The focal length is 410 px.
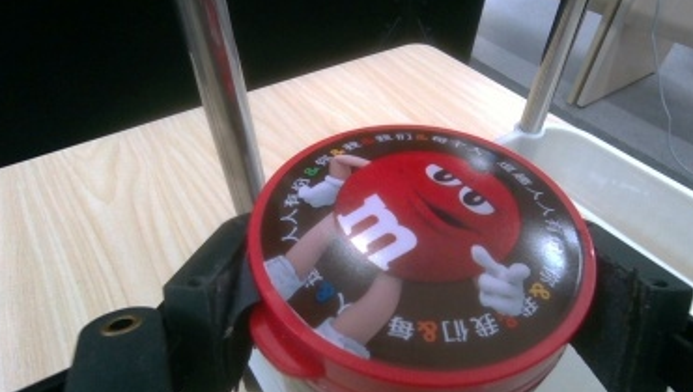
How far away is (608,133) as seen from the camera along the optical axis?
58.61 inches

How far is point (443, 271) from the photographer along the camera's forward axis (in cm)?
7.2

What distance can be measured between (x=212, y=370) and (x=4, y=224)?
0.975ft

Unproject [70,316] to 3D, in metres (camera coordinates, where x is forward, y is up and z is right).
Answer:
(0.232, -0.068, -0.155)

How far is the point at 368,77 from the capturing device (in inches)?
16.56

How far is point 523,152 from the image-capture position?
0.741 feet

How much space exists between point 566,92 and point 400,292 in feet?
6.30

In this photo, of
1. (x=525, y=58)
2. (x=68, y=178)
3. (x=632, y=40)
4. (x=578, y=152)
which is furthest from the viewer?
(x=525, y=58)

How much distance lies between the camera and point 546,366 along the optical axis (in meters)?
0.06

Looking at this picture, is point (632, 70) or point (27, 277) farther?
point (632, 70)

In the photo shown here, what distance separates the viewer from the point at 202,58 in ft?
0.34

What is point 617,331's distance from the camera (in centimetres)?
7.2

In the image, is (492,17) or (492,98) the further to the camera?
(492,17)

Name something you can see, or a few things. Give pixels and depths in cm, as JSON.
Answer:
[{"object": "candy jar", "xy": [419, 254], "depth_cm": 7.4}]

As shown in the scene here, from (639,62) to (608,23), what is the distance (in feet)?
1.28

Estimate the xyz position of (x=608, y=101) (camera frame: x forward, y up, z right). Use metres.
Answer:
(1.635, 0.392, 1.086)

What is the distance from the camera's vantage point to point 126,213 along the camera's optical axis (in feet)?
0.95

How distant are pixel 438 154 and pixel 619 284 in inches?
1.79
